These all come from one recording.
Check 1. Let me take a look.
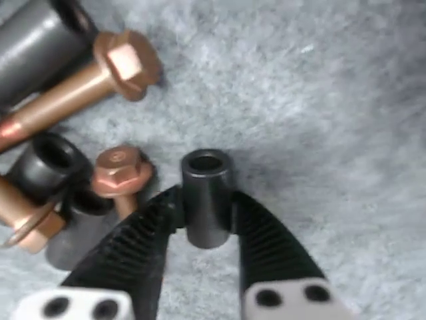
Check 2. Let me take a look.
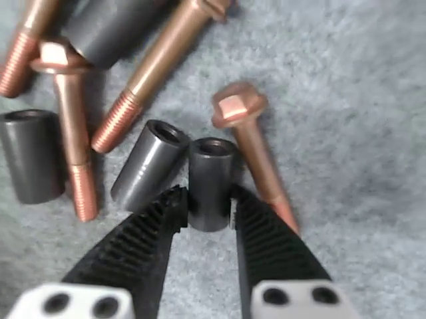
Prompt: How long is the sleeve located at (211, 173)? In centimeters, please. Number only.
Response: 3.7

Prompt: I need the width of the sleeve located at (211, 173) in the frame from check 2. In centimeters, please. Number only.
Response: 1.7

